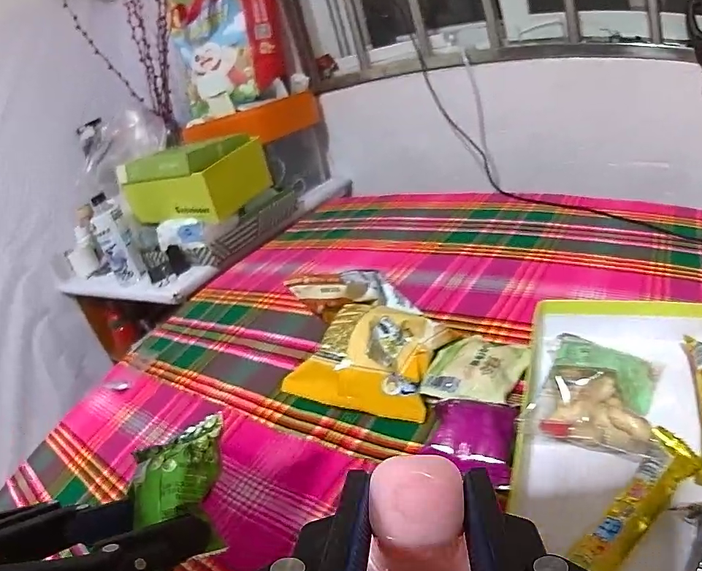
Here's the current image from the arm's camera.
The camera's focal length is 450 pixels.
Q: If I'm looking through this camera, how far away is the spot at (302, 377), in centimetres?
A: 31.5 cm
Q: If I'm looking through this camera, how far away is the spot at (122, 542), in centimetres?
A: 14.0 cm
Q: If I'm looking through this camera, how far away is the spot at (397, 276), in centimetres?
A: 48.0 cm
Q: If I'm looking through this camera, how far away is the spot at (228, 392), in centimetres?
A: 38.3 cm
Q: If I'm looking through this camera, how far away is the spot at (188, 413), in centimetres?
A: 37.6 cm
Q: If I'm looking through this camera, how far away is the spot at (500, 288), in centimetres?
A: 40.9 cm
